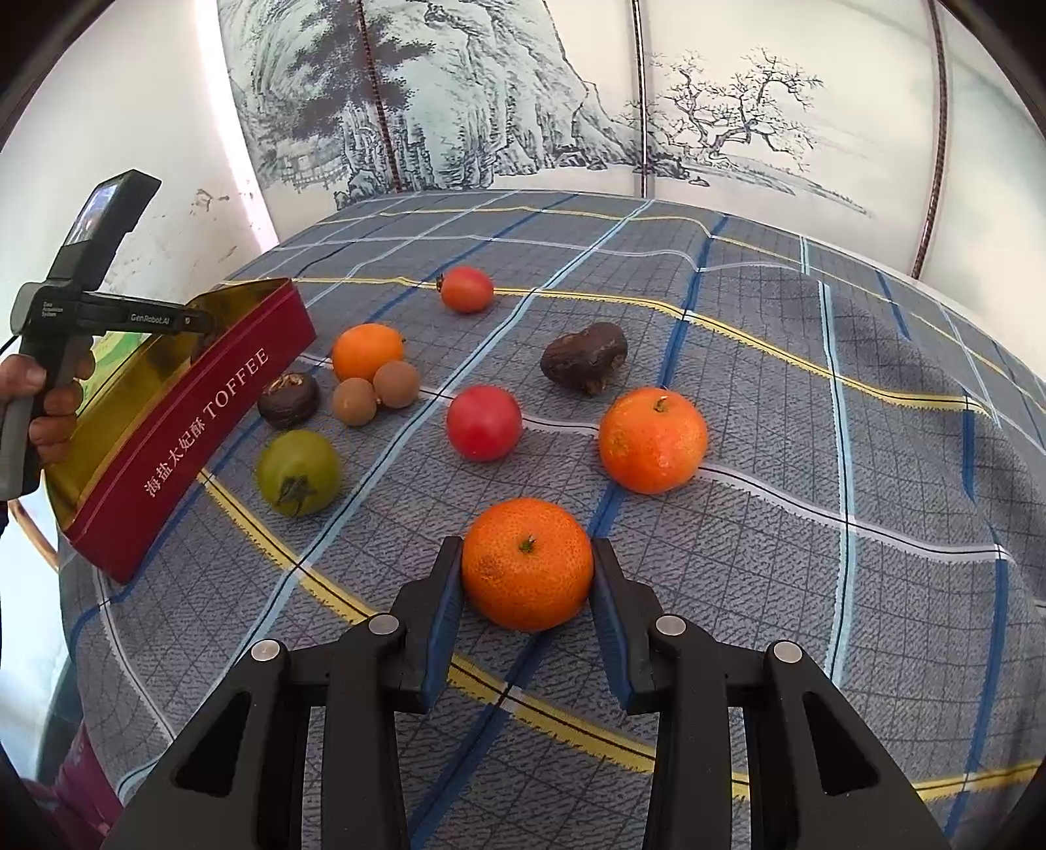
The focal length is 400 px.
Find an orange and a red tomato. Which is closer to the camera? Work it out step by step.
Orange: pixel (528, 553), depth ~ 10.3 cm
Red tomato: pixel (484, 420), depth ~ 15.4 cm
Comparison: 10.3 < 15.4
Answer: orange
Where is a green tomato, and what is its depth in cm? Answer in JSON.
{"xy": [299, 467], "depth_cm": 14.0}
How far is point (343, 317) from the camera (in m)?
0.283
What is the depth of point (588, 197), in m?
0.467
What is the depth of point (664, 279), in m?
0.264
